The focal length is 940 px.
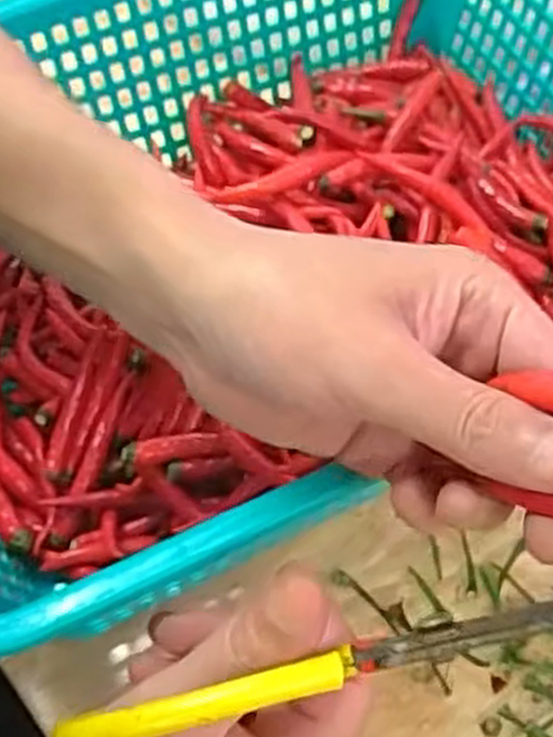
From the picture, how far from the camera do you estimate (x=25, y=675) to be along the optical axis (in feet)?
1.31

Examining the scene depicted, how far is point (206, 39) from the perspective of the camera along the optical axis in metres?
0.51

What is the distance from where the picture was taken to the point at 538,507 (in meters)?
0.25

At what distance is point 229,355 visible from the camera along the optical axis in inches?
10.80

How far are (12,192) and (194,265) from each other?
8.9 cm

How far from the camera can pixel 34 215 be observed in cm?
32.4

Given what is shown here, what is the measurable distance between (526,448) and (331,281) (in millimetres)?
71

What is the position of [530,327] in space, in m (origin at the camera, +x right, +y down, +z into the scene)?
(0.072, -0.011, 0.267)

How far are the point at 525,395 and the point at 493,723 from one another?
190 mm

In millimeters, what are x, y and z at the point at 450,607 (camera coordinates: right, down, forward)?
(78, 108, 411)

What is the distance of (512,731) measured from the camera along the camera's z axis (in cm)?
37.7

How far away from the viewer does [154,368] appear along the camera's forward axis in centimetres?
43.1

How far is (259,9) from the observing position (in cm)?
51.6

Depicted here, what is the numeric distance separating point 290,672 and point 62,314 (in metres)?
0.24

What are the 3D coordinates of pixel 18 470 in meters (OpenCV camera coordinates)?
(-0.117, 0.047, 0.428)

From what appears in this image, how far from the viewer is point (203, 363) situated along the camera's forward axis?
0.29 metres
